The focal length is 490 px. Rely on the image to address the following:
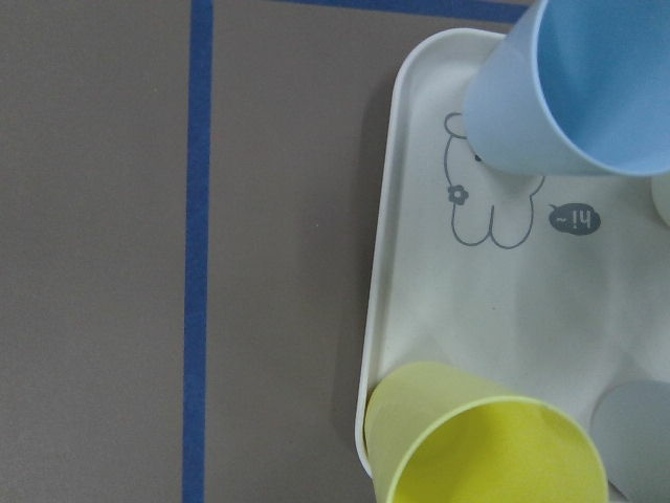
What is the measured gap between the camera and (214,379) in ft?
0.735

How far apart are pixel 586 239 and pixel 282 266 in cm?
15.4

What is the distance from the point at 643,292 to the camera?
252 mm

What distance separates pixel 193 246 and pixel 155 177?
0.114 feet

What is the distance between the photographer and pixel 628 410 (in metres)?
0.238

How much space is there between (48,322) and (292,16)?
0.175 meters

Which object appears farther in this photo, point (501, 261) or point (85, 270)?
point (501, 261)

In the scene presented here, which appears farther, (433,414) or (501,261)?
(501,261)

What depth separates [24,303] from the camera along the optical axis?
0.211 meters

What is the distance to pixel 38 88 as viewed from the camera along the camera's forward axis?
0.208m

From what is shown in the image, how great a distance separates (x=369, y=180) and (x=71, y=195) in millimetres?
133

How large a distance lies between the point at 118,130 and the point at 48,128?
0.095ft

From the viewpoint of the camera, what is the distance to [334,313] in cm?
23.0

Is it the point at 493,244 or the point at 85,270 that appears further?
the point at 493,244

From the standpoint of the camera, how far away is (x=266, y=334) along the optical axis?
22.6cm

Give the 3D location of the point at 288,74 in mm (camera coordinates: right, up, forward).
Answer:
(-22, 82, 224)

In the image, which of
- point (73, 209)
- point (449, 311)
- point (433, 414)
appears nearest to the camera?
point (433, 414)

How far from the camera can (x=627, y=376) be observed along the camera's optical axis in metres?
0.253

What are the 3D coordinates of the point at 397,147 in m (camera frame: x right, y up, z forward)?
(0.029, 0.050, 0.227)

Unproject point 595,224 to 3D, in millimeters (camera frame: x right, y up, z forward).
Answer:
(131, 15, 246)

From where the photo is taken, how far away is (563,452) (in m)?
0.184

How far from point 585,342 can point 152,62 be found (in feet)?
0.813

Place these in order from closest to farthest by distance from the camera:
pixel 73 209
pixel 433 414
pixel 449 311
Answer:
pixel 433 414
pixel 73 209
pixel 449 311
